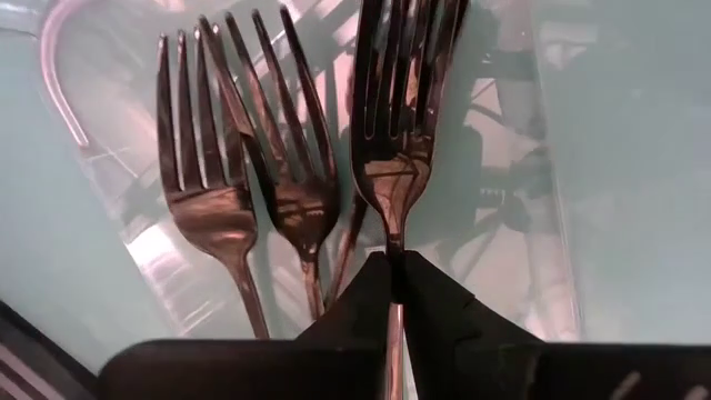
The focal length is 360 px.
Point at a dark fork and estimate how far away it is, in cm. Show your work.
Position in the image: (211, 203)
Opposite edges: (165, 195), (247, 180)
Size in pixels = sqrt((247 - 165)**2 + (195 - 180)**2) = 83 px
Actual size ~ 2.5 cm
Distance = focal length * actual size / size in pixels = 360 * 2.5 / 83 = 10.8 cm
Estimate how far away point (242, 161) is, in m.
0.105
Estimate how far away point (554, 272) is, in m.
0.112
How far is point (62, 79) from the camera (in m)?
0.109
